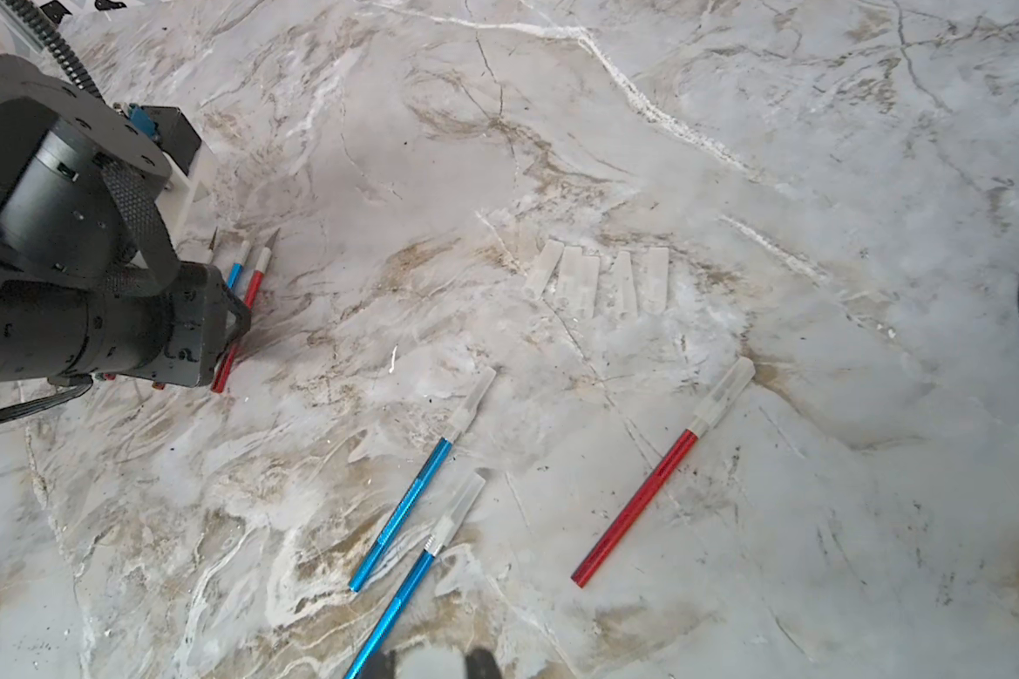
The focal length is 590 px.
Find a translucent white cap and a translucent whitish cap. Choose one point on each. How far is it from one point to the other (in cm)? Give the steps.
Translucent white cap: at (736, 380), depth ≈ 30.6 cm
Translucent whitish cap: at (474, 481), depth ≈ 32.8 cm
Offset across the image ≈ 14.5 cm
Depth offset = 32.8 - 30.6 = 2.2 cm
Straight-line distance = sqrt(offset across the image^2 + depth offset^2) = sqrt(14.5^2 + 2.2^2) = 14.7 cm
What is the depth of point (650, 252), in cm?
35.8
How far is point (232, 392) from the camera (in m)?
0.420
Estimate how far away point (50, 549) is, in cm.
41.1
